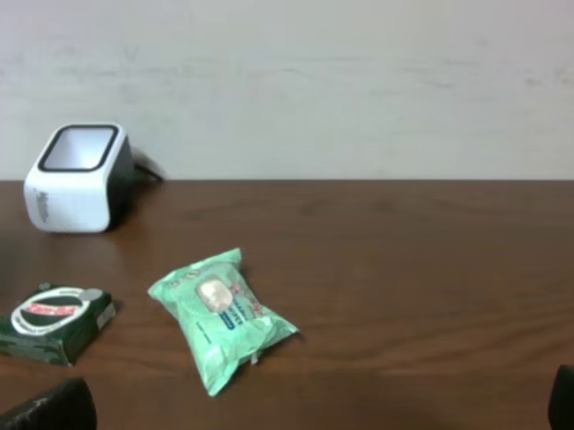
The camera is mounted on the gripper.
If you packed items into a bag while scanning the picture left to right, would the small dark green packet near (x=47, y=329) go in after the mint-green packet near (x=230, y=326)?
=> No.
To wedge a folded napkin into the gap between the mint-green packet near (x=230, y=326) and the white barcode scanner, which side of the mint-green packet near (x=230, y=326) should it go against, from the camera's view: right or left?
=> Left.
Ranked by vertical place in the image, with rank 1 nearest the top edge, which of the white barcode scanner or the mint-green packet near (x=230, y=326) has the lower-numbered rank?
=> The white barcode scanner.
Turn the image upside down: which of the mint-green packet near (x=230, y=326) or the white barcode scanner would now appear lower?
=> The white barcode scanner.
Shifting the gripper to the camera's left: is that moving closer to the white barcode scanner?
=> Yes.
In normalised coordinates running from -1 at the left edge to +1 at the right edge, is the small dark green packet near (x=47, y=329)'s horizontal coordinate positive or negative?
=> Negative.
